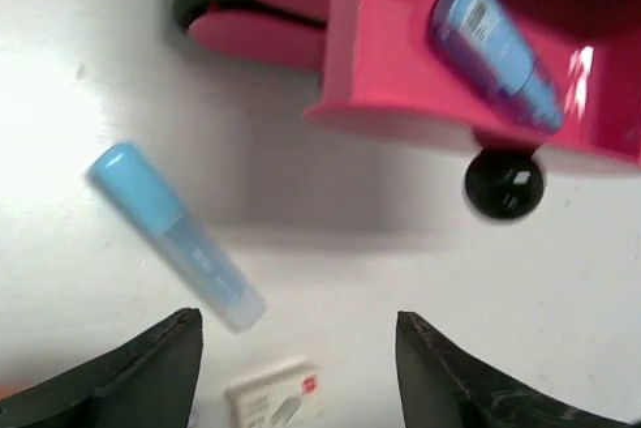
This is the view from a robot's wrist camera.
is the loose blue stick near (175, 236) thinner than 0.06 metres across Yes.
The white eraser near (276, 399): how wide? About 0.034 metres.
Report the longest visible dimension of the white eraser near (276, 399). About 0.056 metres.
